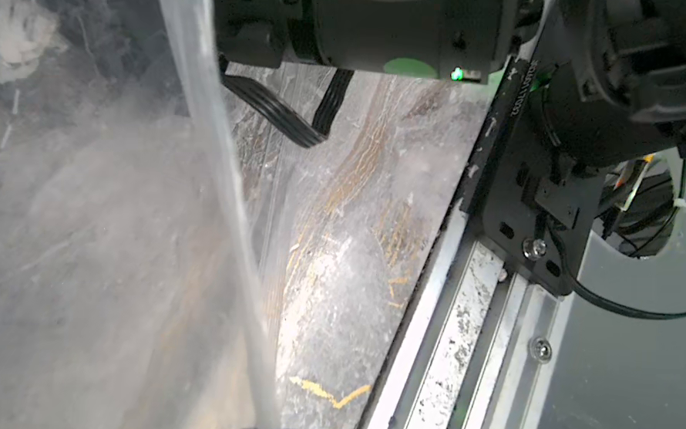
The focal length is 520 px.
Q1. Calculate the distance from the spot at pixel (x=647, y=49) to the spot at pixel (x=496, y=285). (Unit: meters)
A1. 0.203 meters

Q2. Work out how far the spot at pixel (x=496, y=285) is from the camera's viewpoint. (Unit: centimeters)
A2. 31.2 centimeters

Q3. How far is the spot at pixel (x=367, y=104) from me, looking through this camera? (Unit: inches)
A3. 11.1 inches

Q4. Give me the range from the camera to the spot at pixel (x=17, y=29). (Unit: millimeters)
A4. 198 millimeters

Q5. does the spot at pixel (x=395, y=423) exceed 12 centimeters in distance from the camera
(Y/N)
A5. Y

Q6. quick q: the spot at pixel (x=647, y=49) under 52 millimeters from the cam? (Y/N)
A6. N

